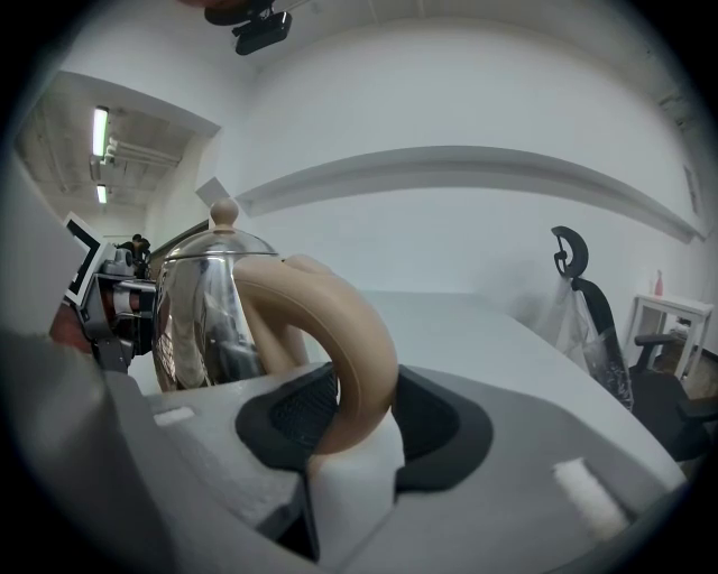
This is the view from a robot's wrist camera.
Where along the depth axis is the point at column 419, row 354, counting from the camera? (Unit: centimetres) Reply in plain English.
From where the picture was taken, the point at column 419, row 354 is about 31.4 centimetres away.

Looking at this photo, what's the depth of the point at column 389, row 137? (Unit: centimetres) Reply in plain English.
In this image, the depth of the point at column 389, row 137 is roughly 66.7 centimetres.

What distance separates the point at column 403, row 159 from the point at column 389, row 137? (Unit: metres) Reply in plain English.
The estimated distance from the point at column 389, row 137 to the point at column 403, row 159 is 0.135 metres.

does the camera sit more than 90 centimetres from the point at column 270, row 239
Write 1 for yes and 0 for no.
1

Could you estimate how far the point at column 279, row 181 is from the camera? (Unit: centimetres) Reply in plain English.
The depth of the point at column 279, row 181 is 92.7 centimetres.

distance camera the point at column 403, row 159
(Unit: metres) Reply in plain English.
Seen from the camera, the point at column 403, row 159 lies at a depth of 0.753 metres.

